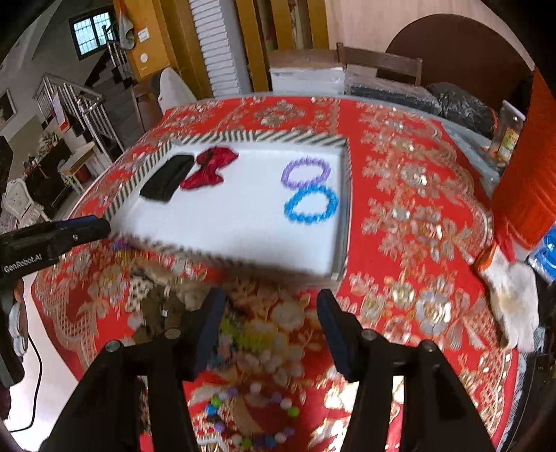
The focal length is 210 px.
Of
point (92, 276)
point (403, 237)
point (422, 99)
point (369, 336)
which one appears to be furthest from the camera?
point (422, 99)

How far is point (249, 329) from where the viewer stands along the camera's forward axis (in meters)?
0.176

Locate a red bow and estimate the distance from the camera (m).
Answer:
(209,167), 0.301 m

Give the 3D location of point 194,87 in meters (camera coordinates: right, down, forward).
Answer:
(-0.447, -0.906, 0.986)

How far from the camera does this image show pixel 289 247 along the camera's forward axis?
0.716 ft

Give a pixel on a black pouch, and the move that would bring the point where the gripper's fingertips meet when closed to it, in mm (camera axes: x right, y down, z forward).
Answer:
[167,177], offset (-154, -127, 157)

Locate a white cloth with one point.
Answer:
[511,289]

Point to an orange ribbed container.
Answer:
[525,188]

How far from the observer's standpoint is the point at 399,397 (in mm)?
115

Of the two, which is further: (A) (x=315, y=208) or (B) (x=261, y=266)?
(A) (x=315, y=208)

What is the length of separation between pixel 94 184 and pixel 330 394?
642 mm

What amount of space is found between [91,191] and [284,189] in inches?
19.26

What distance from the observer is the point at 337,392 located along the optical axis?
5.18 inches

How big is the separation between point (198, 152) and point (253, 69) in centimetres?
91.0

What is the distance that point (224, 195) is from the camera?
0.280 meters

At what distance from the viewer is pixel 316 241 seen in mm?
218

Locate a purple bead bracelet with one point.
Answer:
(306, 172)

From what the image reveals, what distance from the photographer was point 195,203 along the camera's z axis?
0.280m

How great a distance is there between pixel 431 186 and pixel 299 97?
1.422ft

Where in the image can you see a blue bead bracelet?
(311, 209)

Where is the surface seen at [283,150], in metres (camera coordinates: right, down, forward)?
(0.024, -0.142, 0.323)

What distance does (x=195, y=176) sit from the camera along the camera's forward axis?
0.968 feet

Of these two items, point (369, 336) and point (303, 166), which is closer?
point (369, 336)
